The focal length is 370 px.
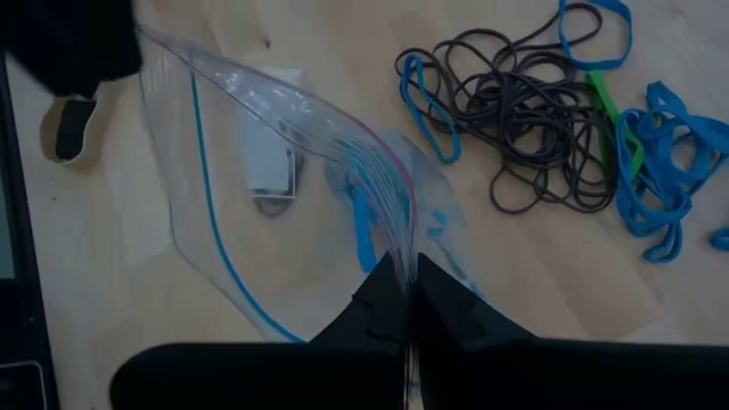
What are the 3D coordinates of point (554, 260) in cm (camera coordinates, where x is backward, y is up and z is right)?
(-22.2, -3.2, 11.2)

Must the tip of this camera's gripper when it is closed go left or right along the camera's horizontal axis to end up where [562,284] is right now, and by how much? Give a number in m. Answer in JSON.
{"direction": "right", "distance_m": 0.104}

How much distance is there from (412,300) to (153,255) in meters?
0.26

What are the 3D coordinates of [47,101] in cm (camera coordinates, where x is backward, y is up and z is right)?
(-33.6, 9.7, -29.4)

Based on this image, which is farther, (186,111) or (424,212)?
(186,111)

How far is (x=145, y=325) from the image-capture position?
25.9 cm

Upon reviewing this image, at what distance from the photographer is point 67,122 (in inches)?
11.94

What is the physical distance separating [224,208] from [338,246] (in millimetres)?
92

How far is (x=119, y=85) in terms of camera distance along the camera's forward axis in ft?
1.06

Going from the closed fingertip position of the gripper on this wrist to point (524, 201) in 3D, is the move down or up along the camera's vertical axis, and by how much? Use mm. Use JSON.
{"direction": "up", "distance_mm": 22}

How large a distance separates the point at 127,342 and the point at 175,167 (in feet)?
0.43

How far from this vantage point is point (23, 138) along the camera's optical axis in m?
0.33

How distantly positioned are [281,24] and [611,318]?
0.32 m

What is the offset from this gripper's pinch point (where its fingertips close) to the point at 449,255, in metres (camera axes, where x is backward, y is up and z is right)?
(-0.125, -0.012, 0.041)

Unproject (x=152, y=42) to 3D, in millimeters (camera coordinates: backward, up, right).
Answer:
(-333, 149, -195)

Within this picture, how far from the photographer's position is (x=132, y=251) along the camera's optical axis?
277mm

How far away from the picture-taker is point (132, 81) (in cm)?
32.4

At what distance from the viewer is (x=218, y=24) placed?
0.32m

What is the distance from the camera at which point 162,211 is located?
0.925 feet

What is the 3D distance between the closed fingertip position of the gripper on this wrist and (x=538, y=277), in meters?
0.15

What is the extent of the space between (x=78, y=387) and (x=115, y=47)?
27.2 centimetres

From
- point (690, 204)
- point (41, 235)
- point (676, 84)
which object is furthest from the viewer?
point (41, 235)

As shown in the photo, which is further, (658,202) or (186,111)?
(186,111)

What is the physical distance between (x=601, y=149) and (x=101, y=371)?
36.6 cm

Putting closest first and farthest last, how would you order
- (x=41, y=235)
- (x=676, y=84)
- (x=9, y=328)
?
(x=676, y=84), (x=9, y=328), (x=41, y=235)

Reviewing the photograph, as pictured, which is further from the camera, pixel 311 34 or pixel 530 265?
pixel 311 34

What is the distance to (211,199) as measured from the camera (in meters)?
0.28
